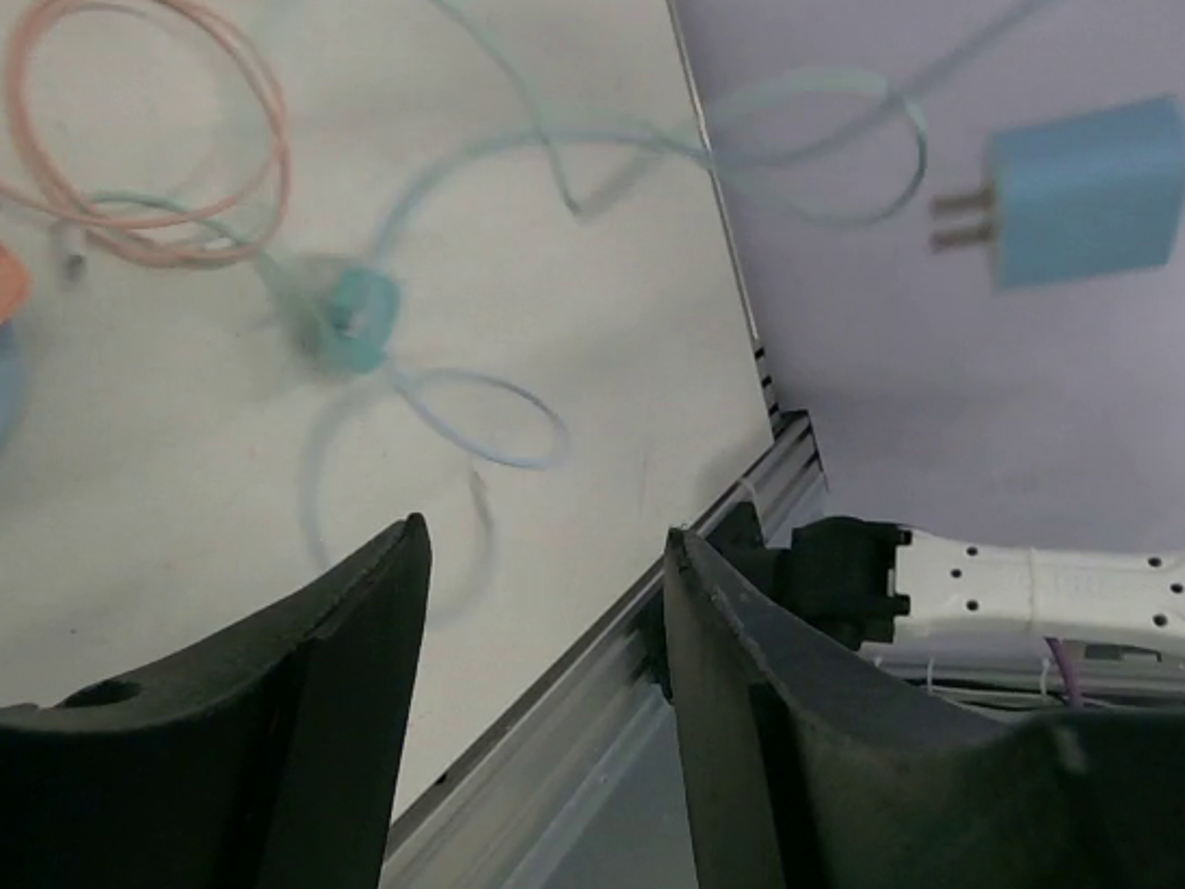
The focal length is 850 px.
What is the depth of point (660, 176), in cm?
67.7
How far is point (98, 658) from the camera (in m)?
0.295
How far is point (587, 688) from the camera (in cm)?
52.5
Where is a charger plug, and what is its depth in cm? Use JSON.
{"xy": [1084, 197], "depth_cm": 21.5}
